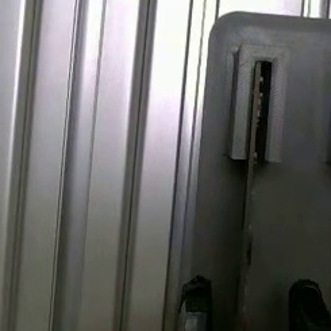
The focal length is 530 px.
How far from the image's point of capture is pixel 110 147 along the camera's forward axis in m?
0.193

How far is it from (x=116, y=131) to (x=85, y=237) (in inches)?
1.55

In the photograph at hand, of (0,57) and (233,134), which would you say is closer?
(233,134)

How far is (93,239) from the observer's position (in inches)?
7.67

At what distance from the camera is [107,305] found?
19.7 cm

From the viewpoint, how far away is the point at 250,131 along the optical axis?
0.523 ft

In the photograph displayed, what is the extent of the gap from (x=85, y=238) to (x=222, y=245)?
4.9 centimetres

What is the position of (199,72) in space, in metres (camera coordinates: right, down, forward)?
(0.012, -0.033, 0.190)

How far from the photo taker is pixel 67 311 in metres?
0.199

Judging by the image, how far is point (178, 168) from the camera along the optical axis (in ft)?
0.633

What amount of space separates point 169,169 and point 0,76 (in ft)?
0.226

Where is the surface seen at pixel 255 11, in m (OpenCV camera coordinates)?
(0.032, -0.055, 0.185)

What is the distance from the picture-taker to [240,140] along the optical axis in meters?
0.161

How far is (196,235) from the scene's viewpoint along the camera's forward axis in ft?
0.604

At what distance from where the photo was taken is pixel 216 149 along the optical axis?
182 millimetres

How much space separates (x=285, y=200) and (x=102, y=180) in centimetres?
6.5

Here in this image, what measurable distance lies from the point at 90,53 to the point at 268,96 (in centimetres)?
7.0

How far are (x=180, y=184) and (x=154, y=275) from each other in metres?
0.034

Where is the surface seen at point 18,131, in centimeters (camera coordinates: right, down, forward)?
(-5.2, -1.2, 19.5)

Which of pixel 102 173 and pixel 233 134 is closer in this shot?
pixel 233 134
